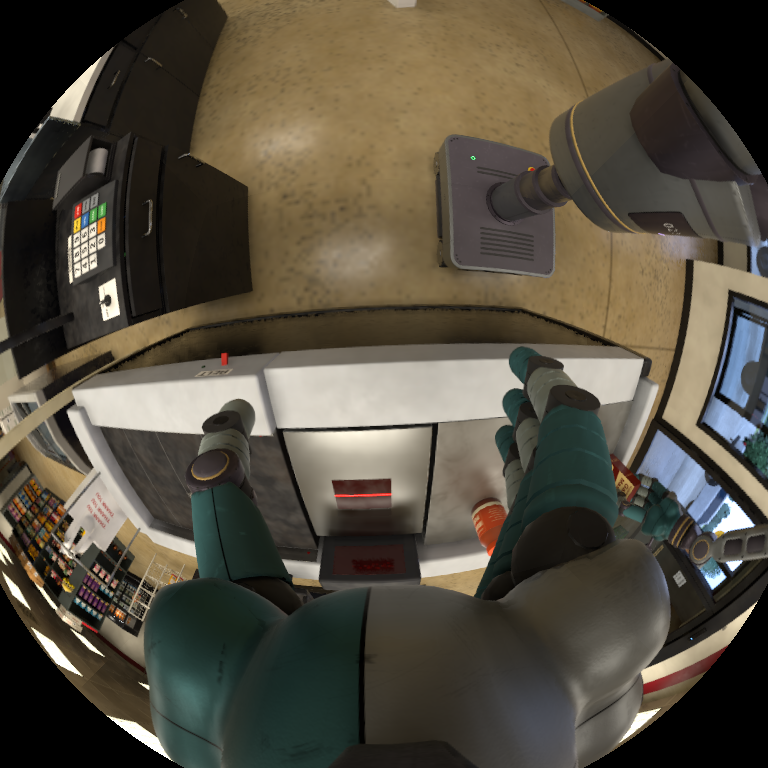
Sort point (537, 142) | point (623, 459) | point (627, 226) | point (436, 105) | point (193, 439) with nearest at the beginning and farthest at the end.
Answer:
point (627, 226)
point (193, 439)
point (623, 459)
point (436, 105)
point (537, 142)

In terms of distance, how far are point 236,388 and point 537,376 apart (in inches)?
18.99

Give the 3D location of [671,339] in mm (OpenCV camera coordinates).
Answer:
(2807, -434, 1391)

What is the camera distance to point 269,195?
3.306ft

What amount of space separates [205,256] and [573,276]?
6.257 ft

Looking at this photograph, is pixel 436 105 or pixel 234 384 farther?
pixel 436 105

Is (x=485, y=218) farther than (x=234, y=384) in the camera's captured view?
Yes

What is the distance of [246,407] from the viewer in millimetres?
189

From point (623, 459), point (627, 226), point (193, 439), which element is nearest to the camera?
point (627, 226)

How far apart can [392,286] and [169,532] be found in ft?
4.944

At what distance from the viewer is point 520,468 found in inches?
6.43

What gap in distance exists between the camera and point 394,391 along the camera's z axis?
49.1 centimetres

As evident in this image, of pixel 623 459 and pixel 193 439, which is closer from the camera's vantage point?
pixel 193 439

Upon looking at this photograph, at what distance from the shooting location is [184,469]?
0.562 meters

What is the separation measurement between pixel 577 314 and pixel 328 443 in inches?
66.01

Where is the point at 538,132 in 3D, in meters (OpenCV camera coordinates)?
(0.928, -1.511, 0.833)

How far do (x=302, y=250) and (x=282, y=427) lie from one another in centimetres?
101.0

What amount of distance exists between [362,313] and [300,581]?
330.4cm

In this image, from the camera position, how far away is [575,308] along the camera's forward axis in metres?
1.303

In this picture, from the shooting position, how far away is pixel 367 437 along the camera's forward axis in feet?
1.730

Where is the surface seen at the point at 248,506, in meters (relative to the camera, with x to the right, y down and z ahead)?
(-0.061, 0.056, 0.098)

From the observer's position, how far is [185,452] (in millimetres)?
537

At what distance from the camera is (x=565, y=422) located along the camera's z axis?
8.4 centimetres
